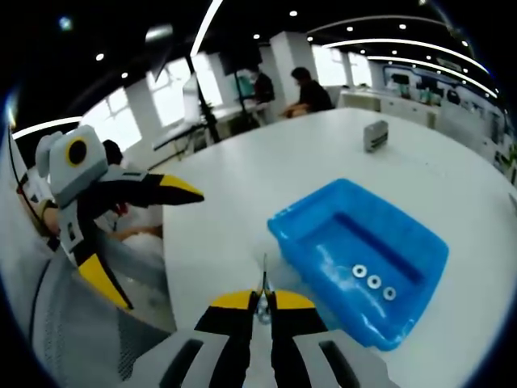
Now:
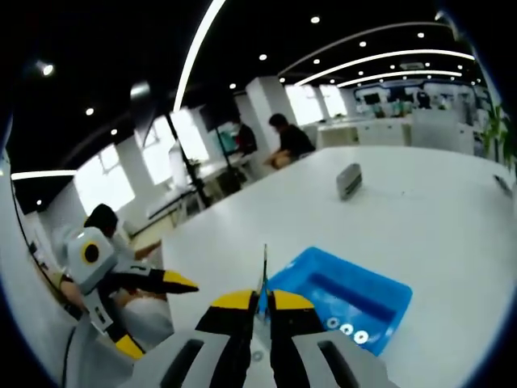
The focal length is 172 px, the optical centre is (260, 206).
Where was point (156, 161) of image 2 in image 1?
[167, 104]
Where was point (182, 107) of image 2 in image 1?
[199, 52]
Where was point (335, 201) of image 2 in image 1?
[358, 152]
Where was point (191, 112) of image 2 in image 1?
[208, 57]
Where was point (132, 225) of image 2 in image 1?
[138, 167]
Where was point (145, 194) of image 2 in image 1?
[152, 134]
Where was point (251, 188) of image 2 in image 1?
[266, 129]
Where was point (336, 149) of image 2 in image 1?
[359, 111]
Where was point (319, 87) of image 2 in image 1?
[348, 54]
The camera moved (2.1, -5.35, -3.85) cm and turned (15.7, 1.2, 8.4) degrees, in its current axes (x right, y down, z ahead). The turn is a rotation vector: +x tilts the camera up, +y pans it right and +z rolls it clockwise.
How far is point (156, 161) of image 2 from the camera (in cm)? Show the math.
In image 1: (167, 104)
Lens distortion: too large to triangulate
Estimated depth ~ 335.2 cm
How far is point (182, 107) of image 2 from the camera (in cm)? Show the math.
In image 1: (199, 52)
Lens distortion: too large to triangulate
Estimated depth ~ 336.4 cm
